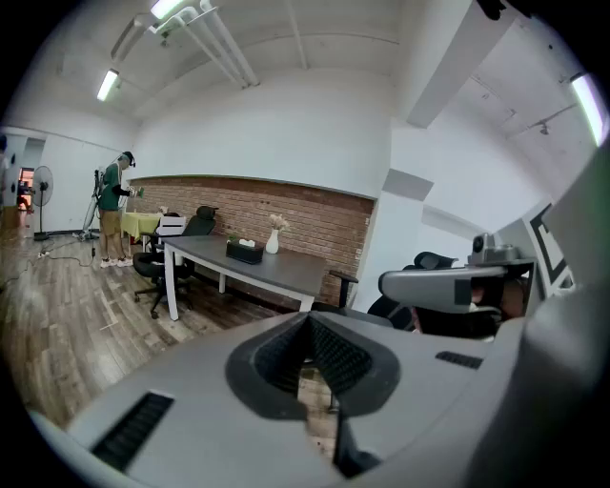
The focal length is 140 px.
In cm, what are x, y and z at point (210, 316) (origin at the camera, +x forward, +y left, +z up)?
(119.7, 95.6, -74.2)

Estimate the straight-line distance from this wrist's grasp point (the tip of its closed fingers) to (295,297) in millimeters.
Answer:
619

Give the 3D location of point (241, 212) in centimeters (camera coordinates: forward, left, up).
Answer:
(156.5, 73.9, 36.0)

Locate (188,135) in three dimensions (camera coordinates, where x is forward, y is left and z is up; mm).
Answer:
(1486, 1749, 1605)

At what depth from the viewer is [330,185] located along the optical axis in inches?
49.23

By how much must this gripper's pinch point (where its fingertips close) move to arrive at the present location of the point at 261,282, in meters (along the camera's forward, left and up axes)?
(0.593, 0.232, -0.149)

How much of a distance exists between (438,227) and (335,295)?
4.223ft

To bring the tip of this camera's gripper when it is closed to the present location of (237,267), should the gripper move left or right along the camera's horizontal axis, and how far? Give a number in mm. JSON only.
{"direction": "left", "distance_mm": 381}

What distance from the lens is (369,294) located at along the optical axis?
1.199 m

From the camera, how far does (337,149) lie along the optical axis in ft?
3.953

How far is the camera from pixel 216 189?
1.605m

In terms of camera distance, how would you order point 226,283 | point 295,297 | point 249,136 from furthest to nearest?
point 226,283 > point 249,136 > point 295,297

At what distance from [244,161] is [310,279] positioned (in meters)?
1.416

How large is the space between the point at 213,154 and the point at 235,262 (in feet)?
5.026

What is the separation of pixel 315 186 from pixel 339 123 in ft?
2.332

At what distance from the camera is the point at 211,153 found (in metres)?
1.441

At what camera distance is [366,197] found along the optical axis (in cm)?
125.8

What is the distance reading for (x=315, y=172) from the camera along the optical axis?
49.69 inches

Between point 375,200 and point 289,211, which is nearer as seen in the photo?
point 375,200

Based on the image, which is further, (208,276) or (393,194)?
(208,276)

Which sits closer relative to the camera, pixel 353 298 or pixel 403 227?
pixel 403 227

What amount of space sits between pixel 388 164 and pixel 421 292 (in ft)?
4.090

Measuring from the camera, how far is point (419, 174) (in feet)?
2.931

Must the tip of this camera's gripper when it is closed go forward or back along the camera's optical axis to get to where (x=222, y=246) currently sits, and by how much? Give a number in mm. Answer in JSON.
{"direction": "forward", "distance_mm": 964}

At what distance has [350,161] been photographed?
1.197m

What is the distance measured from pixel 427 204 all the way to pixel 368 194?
62.2 cm

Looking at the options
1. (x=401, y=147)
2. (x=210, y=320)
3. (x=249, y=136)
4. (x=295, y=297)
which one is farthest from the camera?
(x=249, y=136)
